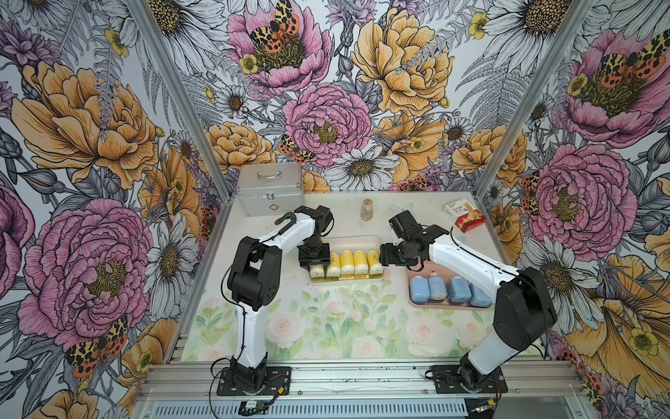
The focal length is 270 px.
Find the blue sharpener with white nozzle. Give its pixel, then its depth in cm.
(437, 288), 84.6 cm
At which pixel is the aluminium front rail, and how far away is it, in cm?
(158, 382), 77.6 cm
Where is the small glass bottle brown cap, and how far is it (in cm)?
(366, 213), 111.8 cm
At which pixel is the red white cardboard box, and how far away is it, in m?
(467, 218), 1.093 m
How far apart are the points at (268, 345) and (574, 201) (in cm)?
100.4
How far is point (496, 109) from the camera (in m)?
0.968
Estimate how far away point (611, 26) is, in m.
0.658
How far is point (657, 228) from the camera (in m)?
0.569
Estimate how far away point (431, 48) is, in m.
0.822
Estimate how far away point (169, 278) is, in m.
0.865
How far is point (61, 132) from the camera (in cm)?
53.5
